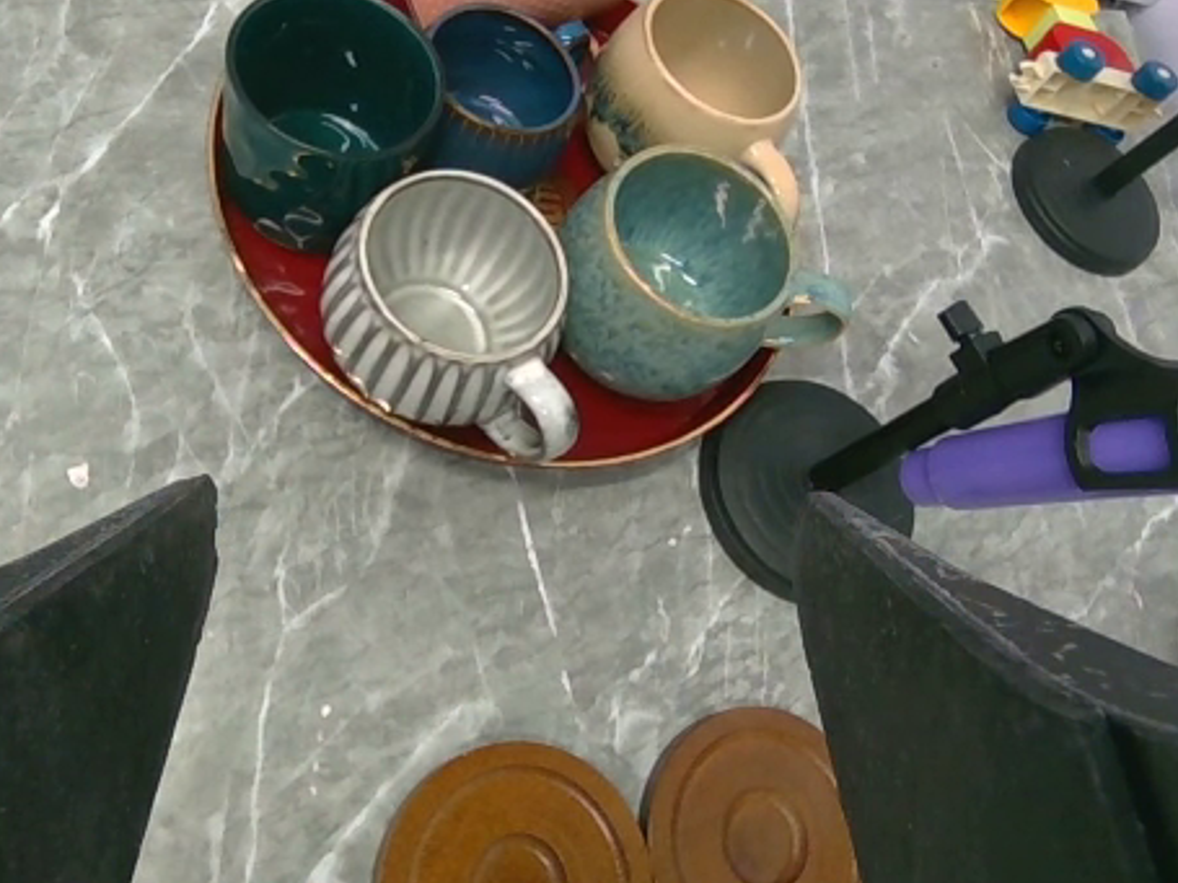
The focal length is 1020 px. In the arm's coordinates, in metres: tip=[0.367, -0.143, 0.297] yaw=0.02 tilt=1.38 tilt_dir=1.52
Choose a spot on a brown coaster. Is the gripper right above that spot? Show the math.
Brown coaster: at (513, 868)
Where the gripper would land: (287, 762)
Gap right in the picture: about 0.088 m
Gap up in the picture: about -0.035 m
Picture right, in the arm's axes = (cos(yaw), sin(yaw)) = (cos(0.02), sin(0.02)) = (1.000, 0.020)
Picture up, in the arm's axes = (-sin(yaw), cos(yaw)) = (-0.020, 1.000)
Move = gap right * picture right + gap up * picture up = 0.088 * (1.000, 0.020) + (-0.035) * (-0.020, 1.000) = (0.089, -0.033) m
New position = tip + move = (0.367, -0.143) + (0.089, -0.033) = (0.456, -0.176) m
Distance to move = sqrt(0.089^2 + (-0.033)^2) = 0.095 m
Lined up (within 0.02 m)? 0.095 >= 0.02, so no
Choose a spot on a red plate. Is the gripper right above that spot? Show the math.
Red plate: at (625, 428)
Where the gripper would land: (287, 762)
Gap right in the picture: about 0.134 m
Gap up in the picture: about 0.154 m
Picture right, in the arm's axes = (cos(yaw), sin(yaw)) = (cos(0.02), sin(0.02)) = (1.000, 0.020)
Picture up, in the arm's axes = (-sin(yaw), cos(yaw)) = (-0.020, 1.000)
Move = gap right * picture right + gap up * picture up = 0.134 * (1.000, 0.020) + 0.154 * (-0.020, 1.000) = (0.131, 0.157) m
New position = tip + move = (0.367, -0.143) + (0.131, 0.157) = (0.498, 0.014) m
Distance to move = sqrt(0.131^2 + 0.157^2) = 0.204 m
Lined up (within 0.02 m)? 0.204 >= 0.02, so no
